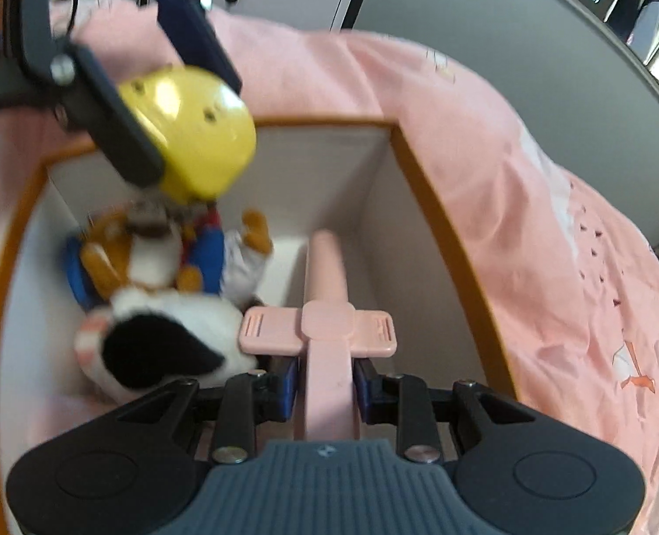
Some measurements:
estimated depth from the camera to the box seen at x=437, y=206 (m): 0.160
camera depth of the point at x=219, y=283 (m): 0.172
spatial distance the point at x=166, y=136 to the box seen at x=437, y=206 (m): 0.129
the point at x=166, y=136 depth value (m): 0.104
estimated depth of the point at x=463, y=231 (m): 0.277
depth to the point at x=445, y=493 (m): 0.041
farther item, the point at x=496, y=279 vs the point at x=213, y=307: point at x=496, y=279
